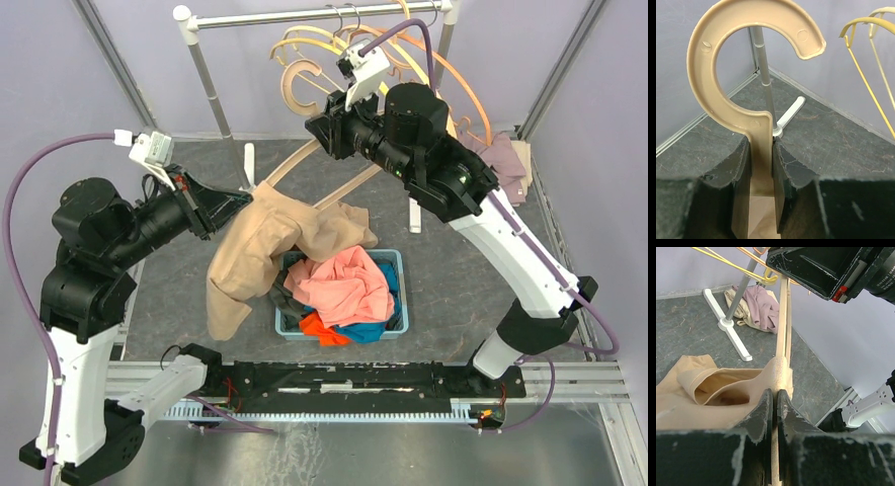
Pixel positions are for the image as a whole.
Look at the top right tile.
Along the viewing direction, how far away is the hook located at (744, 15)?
9.9cm
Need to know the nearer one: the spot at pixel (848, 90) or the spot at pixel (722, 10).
the spot at pixel (722, 10)
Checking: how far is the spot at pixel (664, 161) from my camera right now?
67.9cm
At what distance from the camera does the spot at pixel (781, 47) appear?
77.2cm
